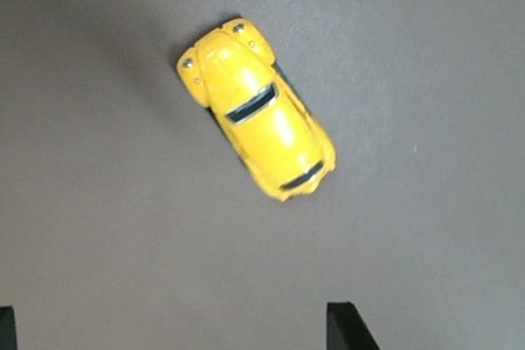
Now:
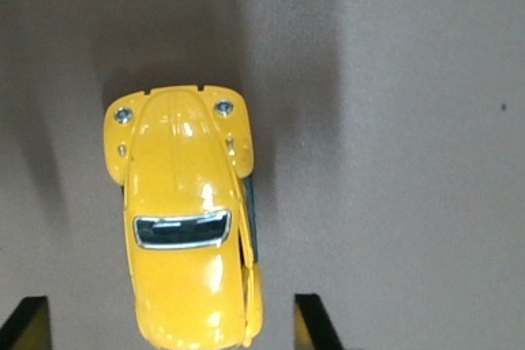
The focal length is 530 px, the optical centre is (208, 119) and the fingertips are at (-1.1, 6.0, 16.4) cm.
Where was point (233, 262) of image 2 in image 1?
[291, 110]
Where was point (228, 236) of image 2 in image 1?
[278, 95]
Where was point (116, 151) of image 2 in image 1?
[194, 83]
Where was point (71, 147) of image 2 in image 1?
[170, 101]
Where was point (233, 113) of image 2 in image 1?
[245, 28]
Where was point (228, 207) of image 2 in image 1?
[270, 80]
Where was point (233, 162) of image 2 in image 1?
[261, 54]
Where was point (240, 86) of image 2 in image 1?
[240, 14]
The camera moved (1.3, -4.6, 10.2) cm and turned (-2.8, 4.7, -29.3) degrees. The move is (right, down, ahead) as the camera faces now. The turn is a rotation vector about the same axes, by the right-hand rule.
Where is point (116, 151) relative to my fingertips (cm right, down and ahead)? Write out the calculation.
Same point in image 1: (194, 83)
Lens distortion: small
Without the rotation = (194, 83) rotated by (2.8, -4.7, 29.3) degrees = (178, 45)
Parallax in y = 45 - 151 = -106 px
Pixels from centre = 45 - 119 = -74 px
Depth = (focal length * move down - pixels from centre * move ahead) / parallax = (530 * (-4.6) - (-74) * 10.2) / (-106) = (-2438 - (-754.8)) / (-106) = -1683.2 / (-106) = 15.9 cm
Right of the camera = (x - centre x) * depth / focal length = (116 - 208) * 15.9 / 530 = -2.8 cm
Down from the camera = (y - centre y) * depth / focal length = (151 - 119) * 15.9 / 530 = 1.0 cm
Offset = (right, down, depth) - fingertips = (-2.8, 1.0, 15.9) - (-1.1, 6.0, 16.4) = (-1.7, -5.0, -0.5) cm
Between the fingers? no
